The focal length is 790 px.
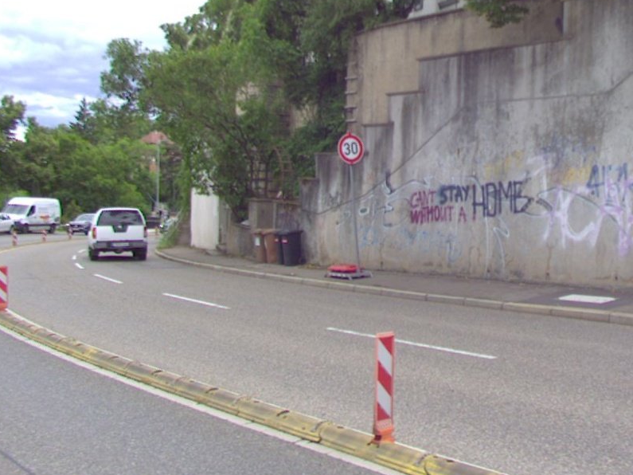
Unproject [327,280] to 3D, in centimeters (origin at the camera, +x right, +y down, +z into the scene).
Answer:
(30, 90, 1737)

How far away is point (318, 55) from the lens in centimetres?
2512

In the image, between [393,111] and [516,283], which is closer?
[516,283]

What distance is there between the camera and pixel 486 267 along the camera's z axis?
48.9ft

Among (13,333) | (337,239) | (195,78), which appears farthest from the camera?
(195,78)

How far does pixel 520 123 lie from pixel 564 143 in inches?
44.5

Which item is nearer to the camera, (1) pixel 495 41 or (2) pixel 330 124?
(1) pixel 495 41

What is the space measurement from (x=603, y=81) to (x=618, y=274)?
306 cm

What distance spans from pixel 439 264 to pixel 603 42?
18.6 ft

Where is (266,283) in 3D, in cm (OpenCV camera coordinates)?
(-108, 101, 1893)

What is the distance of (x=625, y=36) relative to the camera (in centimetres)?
1191

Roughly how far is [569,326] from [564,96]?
175 inches

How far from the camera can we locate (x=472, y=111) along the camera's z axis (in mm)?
15115

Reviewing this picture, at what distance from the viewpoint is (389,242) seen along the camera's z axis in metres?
17.5

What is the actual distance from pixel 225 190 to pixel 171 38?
2515 cm

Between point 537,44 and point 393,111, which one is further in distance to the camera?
point 393,111

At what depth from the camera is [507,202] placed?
565 inches

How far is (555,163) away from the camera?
1330 centimetres

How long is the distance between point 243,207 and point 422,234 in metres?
11.7

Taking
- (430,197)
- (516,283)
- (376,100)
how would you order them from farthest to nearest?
1. (376,100)
2. (430,197)
3. (516,283)

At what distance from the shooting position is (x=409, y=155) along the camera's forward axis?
663 inches

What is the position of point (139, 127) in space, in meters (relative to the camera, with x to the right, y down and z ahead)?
(-5.38, -3.38, 25.92)

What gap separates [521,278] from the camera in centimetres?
1411
